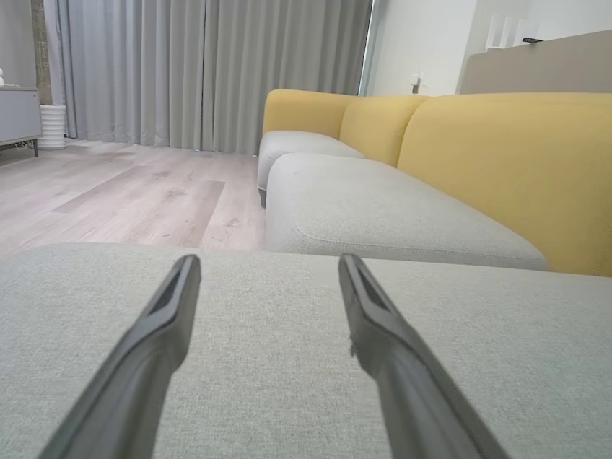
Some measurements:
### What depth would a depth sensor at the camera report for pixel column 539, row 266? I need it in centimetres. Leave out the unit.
75.9

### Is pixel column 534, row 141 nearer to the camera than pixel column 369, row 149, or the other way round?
pixel column 534, row 141

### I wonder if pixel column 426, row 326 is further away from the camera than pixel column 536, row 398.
yes

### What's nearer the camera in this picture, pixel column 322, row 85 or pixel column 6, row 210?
pixel column 6, row 210

